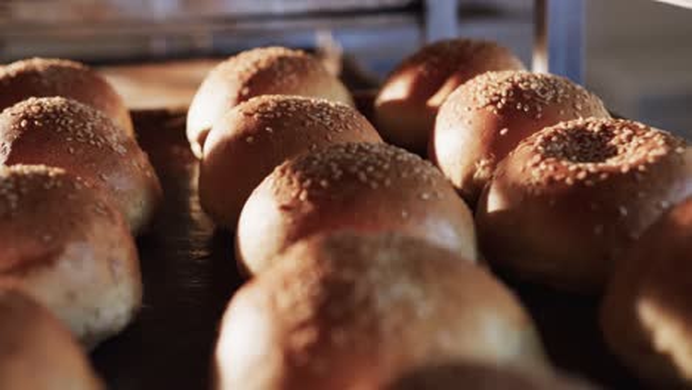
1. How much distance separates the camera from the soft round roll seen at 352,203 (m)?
About 0.594 m.
